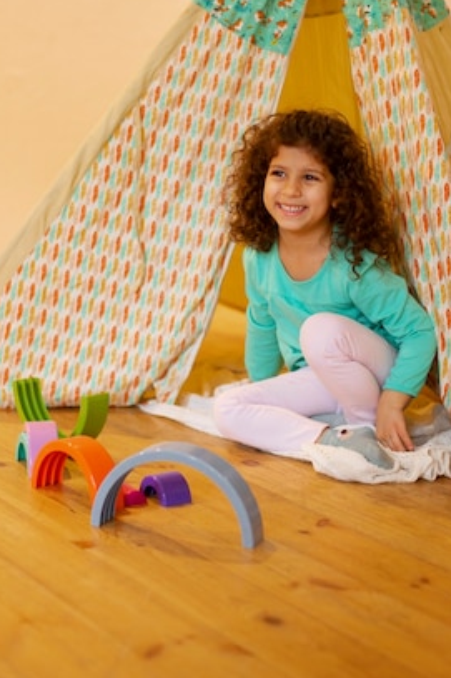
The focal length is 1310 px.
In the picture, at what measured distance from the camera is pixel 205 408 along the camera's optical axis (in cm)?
272

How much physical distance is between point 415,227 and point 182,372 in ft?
1.97

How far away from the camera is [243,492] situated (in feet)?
6.51

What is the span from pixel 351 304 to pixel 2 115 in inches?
81.1

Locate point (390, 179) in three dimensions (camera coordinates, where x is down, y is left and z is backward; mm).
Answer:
(-306, -316, -2492)

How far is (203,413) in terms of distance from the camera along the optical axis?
2689 mm

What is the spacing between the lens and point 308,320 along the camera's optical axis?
2440 millimetres

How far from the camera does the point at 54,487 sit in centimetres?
227

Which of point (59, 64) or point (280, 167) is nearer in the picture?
point (280, 167)

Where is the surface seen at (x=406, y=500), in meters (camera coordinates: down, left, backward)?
(0.27, -0.31, -2.21)

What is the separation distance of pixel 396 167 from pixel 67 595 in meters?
1.09

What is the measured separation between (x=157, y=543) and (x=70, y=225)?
0.91 meters

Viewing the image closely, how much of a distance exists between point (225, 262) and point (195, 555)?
0.87 m

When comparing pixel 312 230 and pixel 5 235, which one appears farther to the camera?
pixel 5 235

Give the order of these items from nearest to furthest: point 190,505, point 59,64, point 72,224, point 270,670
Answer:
point 270,670 → point 190,505 → point 72,224 → point 59,64

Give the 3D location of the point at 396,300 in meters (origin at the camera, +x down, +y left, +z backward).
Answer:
(-0.07, -0.32, -2.41)

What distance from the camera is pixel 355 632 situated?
1.71m

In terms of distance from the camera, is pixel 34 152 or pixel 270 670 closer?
pixel 270 670

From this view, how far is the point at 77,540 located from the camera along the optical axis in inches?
79.8

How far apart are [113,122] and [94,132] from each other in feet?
0.17

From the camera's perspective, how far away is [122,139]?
269cm

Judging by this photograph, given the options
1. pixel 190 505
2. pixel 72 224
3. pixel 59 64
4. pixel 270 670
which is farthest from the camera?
pixel 59 64

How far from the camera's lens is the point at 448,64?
2681 millimetres
